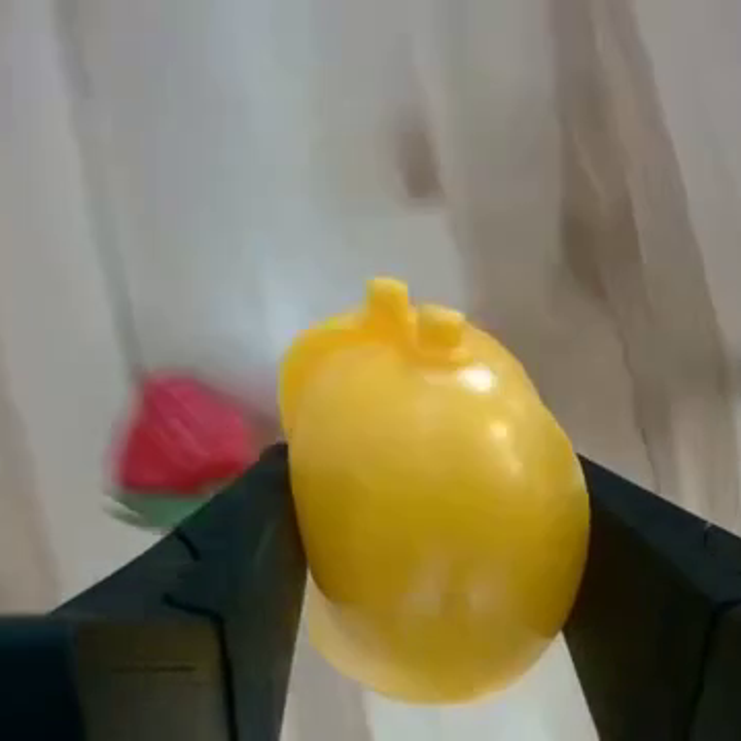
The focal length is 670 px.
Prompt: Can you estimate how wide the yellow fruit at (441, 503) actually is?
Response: approx. 0.036 m

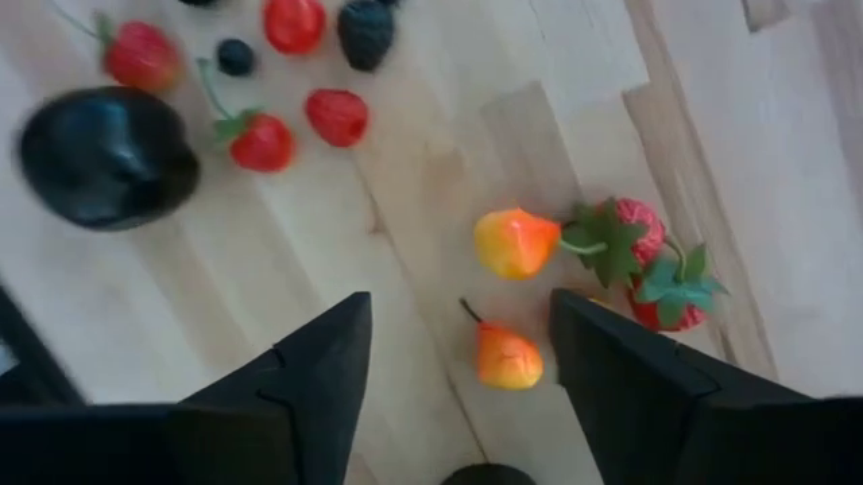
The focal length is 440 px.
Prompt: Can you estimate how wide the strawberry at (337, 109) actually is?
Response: approx. 0.026 m

